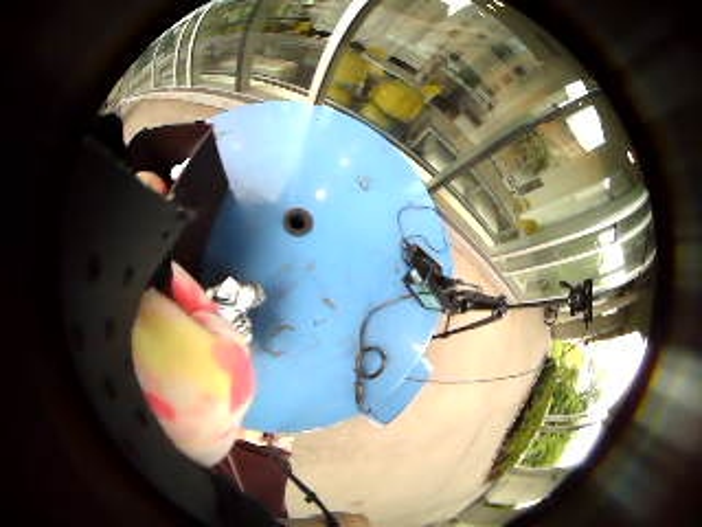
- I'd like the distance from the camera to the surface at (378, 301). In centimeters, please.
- 43.2 cm
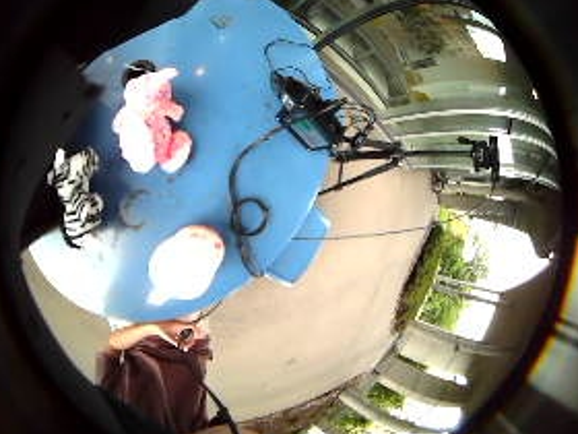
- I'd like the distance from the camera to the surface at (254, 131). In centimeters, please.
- 29.3 cm
